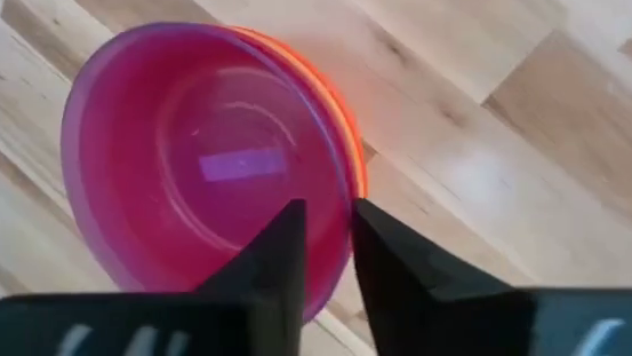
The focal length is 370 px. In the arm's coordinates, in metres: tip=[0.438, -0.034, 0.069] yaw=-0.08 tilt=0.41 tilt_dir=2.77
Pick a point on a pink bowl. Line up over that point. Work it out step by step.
Pink bowl: at (210, 161)
Where the gripper would land: (378, 154)
Error right in the image ≈ -0.061 m
Error up in the image ≈ 0.002 m
Image right, in the arm's axes = (cos(yaw), sin(yaw)) = (cos(-0.08), sin(-0.08)) = (0.997, -0.080)
Image up, in the arm's axes = (-sin(yaw), cos(yaw)) = (0.080, 0.997)
Move = error right × image right + error up × image up = -0.061 × (0.997, -0.080) + 0.002 × (0.080, 0.997) = (-0.061, 0.007) m
Goal = tip + move = (0.438, -0.034) + (-0.061, 0.007) = (0.377, -0.027) m
Length of the move = √((-0.061)² + 0.007²) = 0.061 m
Lined up already (within 0.02 m)? 0.061 ≥ 0.02, so no
